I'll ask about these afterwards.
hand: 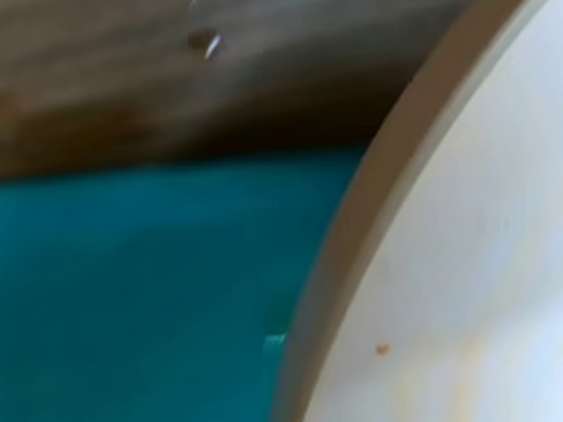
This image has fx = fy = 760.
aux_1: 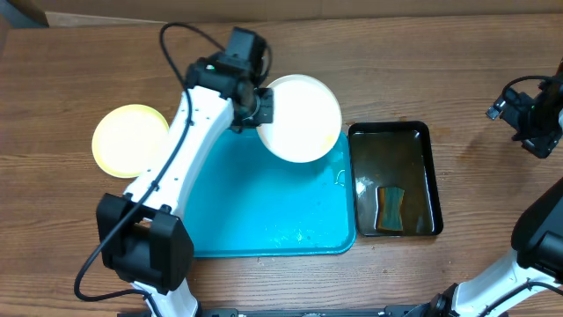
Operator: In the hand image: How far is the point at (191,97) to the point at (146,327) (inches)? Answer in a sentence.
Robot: In the real scene, the point at (191,97) and the point at (146,327) are separated by 3.0 inches, point to point.
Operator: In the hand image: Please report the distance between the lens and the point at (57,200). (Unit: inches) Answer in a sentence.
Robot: The camera's distance to the point at (57,200) comes out to 9.4 inches.
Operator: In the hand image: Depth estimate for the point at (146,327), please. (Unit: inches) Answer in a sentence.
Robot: Along the camera's viewing axis, the point at (146,327) is 9.7 inches out.
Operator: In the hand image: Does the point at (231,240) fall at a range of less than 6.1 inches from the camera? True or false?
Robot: False.
